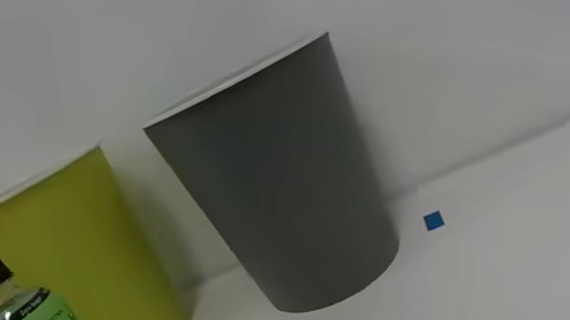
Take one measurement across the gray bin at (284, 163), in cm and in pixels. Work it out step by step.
Physical size ≈ 16.0 cm
Edges: (214, 224), (365, 149)
Size in the image = √((365 - 214)² + (224 - 149)²) = 169 px
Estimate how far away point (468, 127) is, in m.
0.621
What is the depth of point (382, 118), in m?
0.615
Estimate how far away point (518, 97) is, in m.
0.606
